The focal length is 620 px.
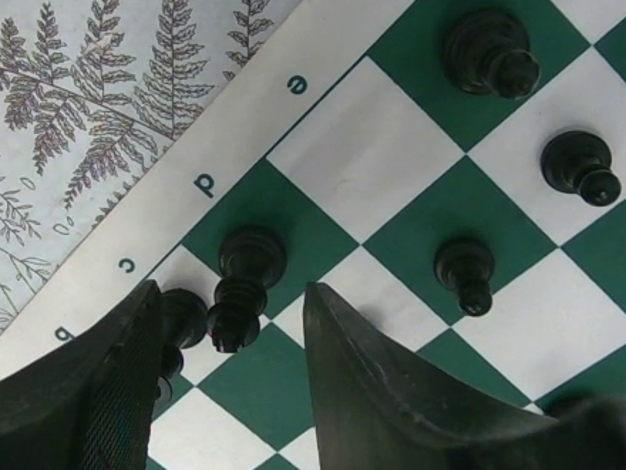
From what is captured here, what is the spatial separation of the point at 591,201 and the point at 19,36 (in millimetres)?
147

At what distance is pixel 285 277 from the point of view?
0.181m

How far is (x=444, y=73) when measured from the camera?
15.2 centimetres

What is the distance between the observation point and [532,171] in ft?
0.538

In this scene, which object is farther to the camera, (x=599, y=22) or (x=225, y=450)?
(x=225, y=450)

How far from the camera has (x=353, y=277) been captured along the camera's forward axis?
180mm

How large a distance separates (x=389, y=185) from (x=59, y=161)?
0.306ft

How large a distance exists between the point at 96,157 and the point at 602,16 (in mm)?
132

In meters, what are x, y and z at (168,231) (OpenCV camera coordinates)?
(-0.042, -0.001, 0.176)

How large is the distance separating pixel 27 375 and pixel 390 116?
108 millimetres

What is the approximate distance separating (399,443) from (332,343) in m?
0.045

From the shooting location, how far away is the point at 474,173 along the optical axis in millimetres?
165

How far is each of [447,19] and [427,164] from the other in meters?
0.036

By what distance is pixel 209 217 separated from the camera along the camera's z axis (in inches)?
6.84

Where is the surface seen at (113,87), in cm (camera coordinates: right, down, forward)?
(-5.4, -4.0, 16.0)

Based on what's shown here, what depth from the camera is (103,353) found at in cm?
9.2

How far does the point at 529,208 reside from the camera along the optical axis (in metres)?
0.168

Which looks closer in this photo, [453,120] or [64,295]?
[453,120]

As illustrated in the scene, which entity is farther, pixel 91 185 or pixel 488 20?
pixel 91 185

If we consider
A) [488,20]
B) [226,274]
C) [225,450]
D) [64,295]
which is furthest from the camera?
[225,450]

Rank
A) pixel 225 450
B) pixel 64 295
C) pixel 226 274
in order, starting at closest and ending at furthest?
pixel 226 274, pixel 64 295, pixel 225 450

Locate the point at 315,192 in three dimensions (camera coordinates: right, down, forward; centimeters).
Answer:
(0.0, -1.2, 16.9)

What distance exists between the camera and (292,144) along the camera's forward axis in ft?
0.536
